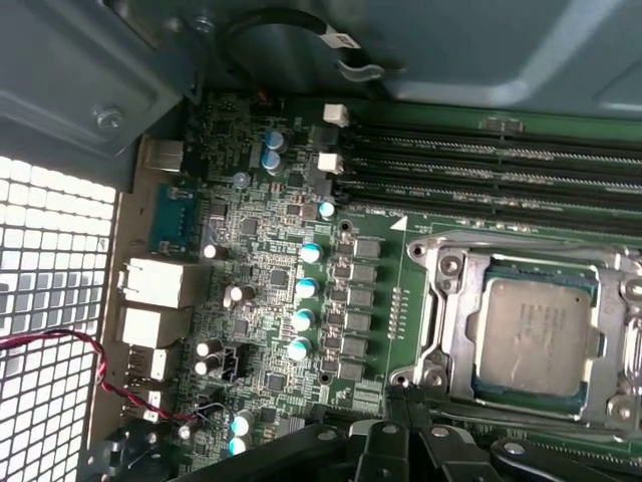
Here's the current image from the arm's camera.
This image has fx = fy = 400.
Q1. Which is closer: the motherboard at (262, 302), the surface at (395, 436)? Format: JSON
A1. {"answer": "surface at (395, 436)"}

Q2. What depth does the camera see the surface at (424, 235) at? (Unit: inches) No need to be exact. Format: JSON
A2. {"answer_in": 7}

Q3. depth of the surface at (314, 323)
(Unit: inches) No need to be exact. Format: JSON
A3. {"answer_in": 7}

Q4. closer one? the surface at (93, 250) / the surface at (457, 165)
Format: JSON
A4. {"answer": "surface at (93, 250)"}

